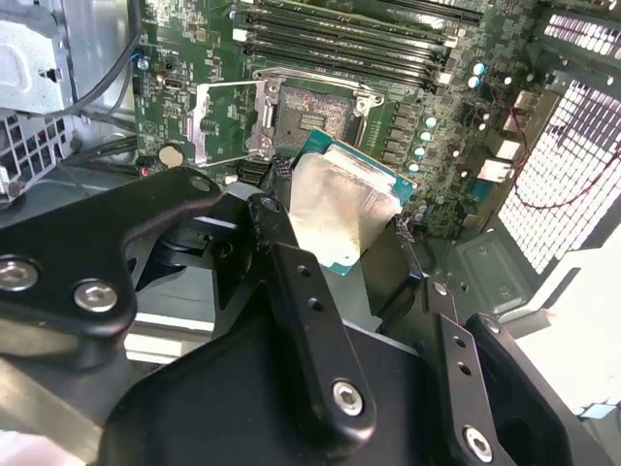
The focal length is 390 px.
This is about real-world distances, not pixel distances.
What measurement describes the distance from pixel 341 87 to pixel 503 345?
23.9 cm

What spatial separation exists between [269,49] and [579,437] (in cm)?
27.8

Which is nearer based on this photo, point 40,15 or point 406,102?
point 40,15

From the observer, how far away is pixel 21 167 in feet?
0.913

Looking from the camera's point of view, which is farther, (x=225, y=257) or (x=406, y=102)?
(x=406, y=102)

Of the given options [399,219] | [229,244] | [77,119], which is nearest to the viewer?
[229,244]

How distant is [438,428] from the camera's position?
2.69 inches

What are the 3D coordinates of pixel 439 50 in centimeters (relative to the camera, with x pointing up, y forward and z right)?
(13.0, 27.5, 9.4)

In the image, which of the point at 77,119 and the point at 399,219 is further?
the point at 77,119

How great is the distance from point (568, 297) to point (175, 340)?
0.248m

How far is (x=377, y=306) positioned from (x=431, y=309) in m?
0.030

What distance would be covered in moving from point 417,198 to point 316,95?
13.1cm

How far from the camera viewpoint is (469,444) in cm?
6.5

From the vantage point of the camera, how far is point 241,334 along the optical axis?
0.073 metres

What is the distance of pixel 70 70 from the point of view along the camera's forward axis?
30.3 cm

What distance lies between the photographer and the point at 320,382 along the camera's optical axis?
61 millimetres

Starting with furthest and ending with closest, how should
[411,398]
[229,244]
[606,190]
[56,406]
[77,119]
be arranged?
[77,119] > [606,190] > [229,244] > [411,398] > [56,406]

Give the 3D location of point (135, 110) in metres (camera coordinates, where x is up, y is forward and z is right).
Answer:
(0.098, 0.308, -0.140)

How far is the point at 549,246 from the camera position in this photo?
0.827 ft

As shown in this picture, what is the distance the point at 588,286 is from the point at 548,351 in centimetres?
5.4

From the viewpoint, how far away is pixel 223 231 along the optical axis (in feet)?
0.342

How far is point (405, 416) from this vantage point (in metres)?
0.072

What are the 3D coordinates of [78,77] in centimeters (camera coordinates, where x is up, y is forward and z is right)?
(12.4, 30.7, -18.6)
